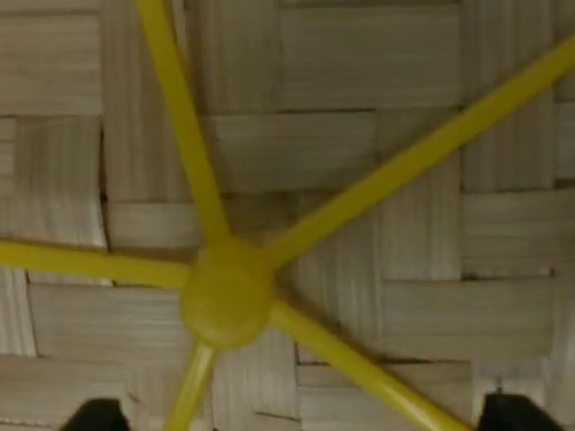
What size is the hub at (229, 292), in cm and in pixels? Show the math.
True span ≈ 1.9 cm
Edge pixels: (212, 345), (246, 243)
Apparent span = sqrt((246 - 212)^2 + (345 - 243)^2) = 108 px
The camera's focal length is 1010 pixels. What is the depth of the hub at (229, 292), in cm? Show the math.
Distance = focal length * true span / apparent span = 1010 * 1.9 / 108 = 17.8 cm
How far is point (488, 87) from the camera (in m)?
0.17
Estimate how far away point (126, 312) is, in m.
0.18
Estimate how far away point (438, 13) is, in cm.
17.2
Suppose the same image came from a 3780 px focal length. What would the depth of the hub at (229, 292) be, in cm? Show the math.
Distance = focal length * true span / apparent span = 3780 * 1.9 / 108 = 66.5 cm
